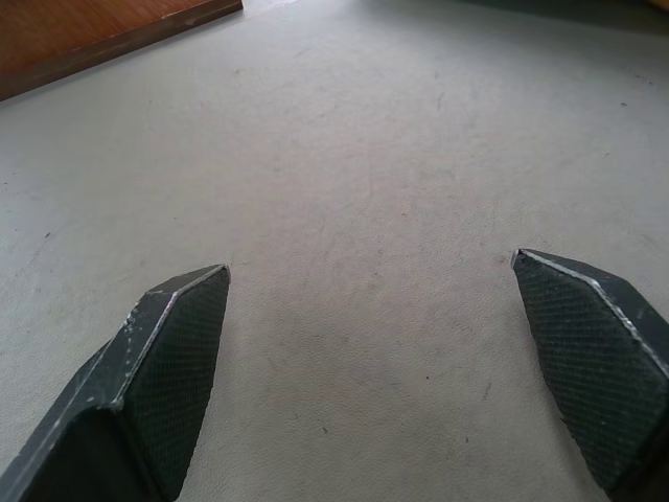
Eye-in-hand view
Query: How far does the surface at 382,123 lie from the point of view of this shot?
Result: It's about 17 cm away.
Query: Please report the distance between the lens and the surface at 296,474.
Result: 9 cm from the camera.
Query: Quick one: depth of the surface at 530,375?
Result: Maybe 10 cm.
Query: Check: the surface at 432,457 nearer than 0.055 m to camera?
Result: No.
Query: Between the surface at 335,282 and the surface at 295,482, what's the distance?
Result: roughly 5 cm
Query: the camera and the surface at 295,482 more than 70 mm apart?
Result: Yes.
